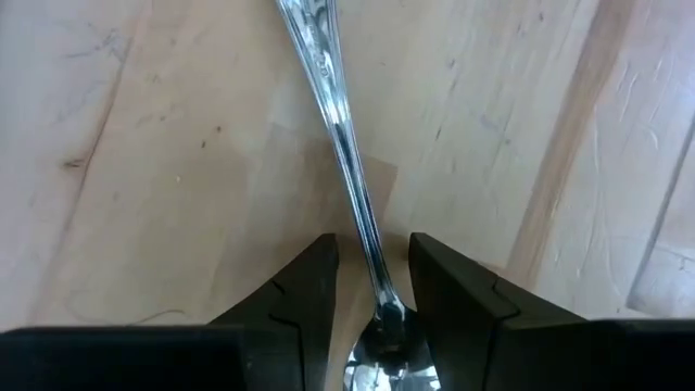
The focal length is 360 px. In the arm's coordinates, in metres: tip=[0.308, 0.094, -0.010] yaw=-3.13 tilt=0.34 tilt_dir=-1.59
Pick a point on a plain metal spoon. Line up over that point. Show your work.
Plain metal spoon: at (325, 88)
Spot straight below the gripper: (379, 254)
Error right in the image ≈ -0.016 m
Error up in the image ≈ 0.050 m
Image right, in the arm's axes = (cos(yaw), sin(yaw)) = (cos(-3.13), sin(-3.13)) = (-1.000, -0.012)
Image up, in the arm's axes = (-sin(yaw), cos(yaw)) = (0.012, -1.000)
Move = error right · image right + error up · image up = -0.016 · (-1.000, -0.012) + 0.050 · (0.012, -1.000) = (0.017, -0.050) m
Target = tip + move = (0.308, 0.094) + (0.017, -0.050) = (0.325, 0.044) m
Length of the move = √(0.017² + (-0.050)²) = 0.053 m
Lined up to begin with (within 0.02 m)? 0.053 ≥ 0.02, so no
